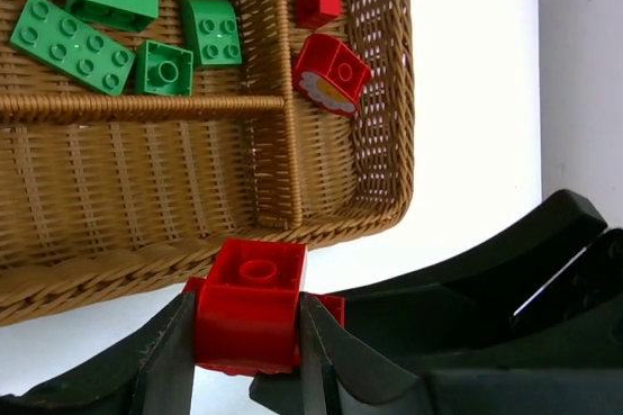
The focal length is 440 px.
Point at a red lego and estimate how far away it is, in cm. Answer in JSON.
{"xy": [332, 75], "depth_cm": 33.3}
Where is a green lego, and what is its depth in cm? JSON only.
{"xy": [46, 33], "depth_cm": 24.8}
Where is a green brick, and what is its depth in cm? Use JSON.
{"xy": [209, 17], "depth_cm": 29.2}
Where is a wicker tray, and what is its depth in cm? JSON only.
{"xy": [56, 197], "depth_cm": 27.1}
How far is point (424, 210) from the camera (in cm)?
48.5
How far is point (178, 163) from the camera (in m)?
0.314
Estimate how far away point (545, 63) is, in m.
0.604
